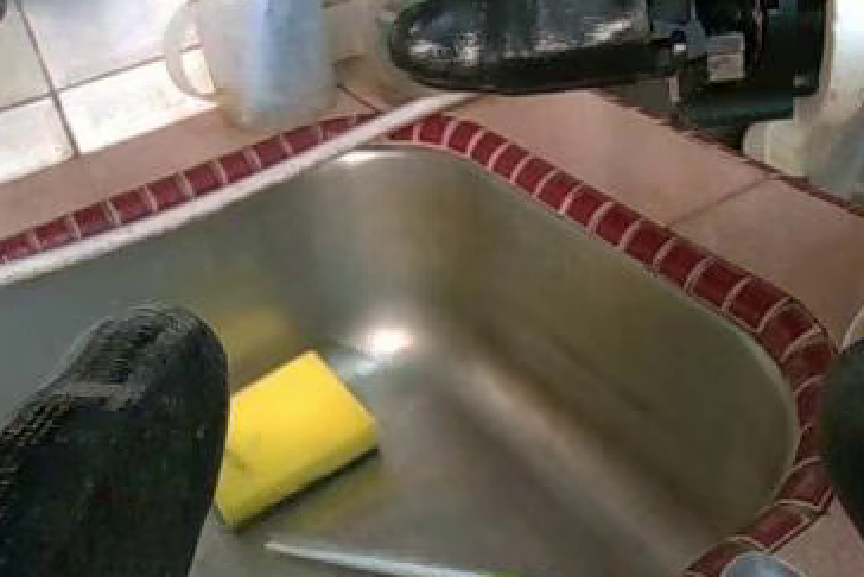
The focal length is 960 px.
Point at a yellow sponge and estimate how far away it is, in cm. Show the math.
Location: (300, 426)
Opposite edges: (249, 384), (307, 485)
Apparent size = √((307 - 249)² + (485 - 384)²) = 116 px
True size ≈ 6.7 cm
Depth = focal length × true size / apparent size = 960 × 6.7 / 116 = 55.4 cm
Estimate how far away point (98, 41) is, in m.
0.506
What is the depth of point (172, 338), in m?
0.094
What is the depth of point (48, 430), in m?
0.074
